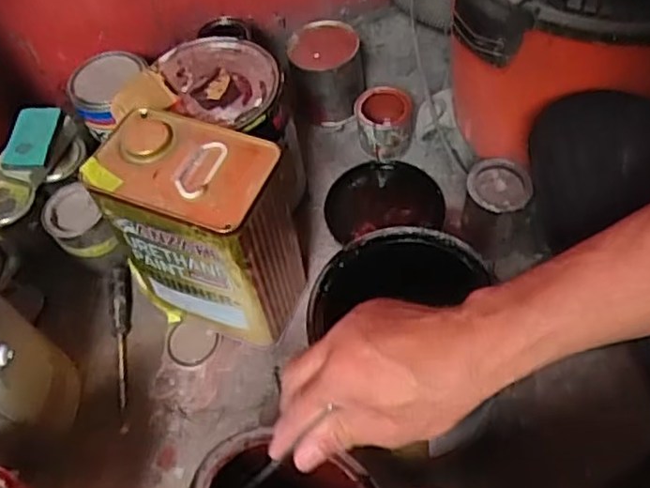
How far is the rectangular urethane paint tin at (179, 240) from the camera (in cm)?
70.3
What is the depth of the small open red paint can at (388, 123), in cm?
90.3
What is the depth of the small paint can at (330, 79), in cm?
93.9
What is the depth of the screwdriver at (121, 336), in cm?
77.4
